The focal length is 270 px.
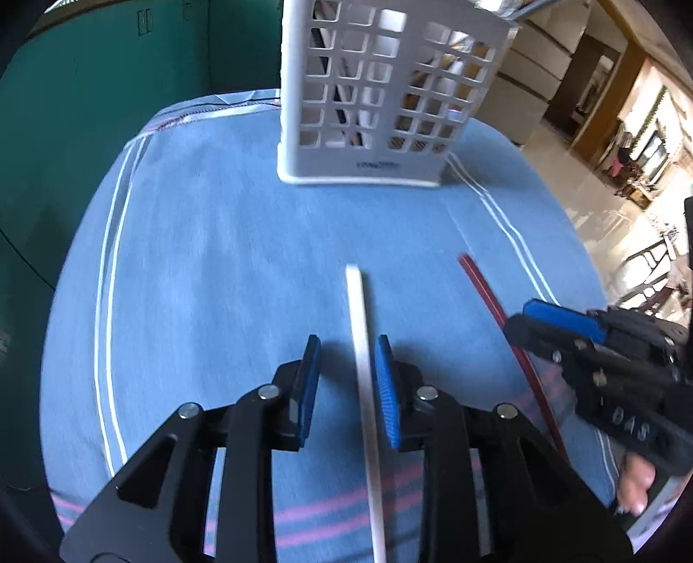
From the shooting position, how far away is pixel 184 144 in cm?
19.5

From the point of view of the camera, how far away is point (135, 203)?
15.6 centimetres

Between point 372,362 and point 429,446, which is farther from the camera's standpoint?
point 372,362

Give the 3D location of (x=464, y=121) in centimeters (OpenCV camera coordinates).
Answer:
(8.6, -11.2, 15.7)

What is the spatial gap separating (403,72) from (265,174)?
4.97 inches

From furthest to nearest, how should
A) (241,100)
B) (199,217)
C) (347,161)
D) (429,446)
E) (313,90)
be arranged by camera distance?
1. (241,100)
2. (347,161)
3. (199,217)
4. (313,90)
5. (429,446)

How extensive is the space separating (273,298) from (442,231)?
0.426ft

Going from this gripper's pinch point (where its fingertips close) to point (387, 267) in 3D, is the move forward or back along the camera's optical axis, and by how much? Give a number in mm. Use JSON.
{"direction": "forward", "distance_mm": 34}

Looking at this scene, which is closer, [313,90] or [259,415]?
[259,415]

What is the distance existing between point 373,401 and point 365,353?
0.03 metres

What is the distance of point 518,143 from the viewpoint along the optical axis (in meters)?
1.64

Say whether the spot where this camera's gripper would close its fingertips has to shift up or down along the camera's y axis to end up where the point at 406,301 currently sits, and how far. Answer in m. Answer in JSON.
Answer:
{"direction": "up", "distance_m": 0.019}

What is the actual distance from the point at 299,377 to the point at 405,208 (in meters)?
0.15

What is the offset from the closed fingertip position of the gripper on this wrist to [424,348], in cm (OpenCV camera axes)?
(4.3, 0.6, 0.9)

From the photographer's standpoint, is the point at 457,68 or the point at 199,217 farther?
the point at 199,217

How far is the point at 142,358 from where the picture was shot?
0.11 meters

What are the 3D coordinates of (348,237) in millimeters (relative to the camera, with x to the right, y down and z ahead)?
(1, -25, 171)

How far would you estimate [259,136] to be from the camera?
21.3 cm

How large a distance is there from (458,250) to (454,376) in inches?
3.65

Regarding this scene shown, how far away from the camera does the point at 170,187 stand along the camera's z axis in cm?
16.9

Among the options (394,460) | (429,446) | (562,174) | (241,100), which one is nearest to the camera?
(429,446)

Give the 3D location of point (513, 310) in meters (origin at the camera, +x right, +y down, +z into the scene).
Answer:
(0.120, 0.025, 0.163)

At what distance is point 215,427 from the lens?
67 mm

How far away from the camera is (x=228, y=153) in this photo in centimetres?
19.6

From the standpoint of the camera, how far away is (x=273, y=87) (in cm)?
130.6

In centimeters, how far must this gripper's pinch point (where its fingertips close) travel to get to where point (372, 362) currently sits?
1.7

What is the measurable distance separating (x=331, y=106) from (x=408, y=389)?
0.511ft
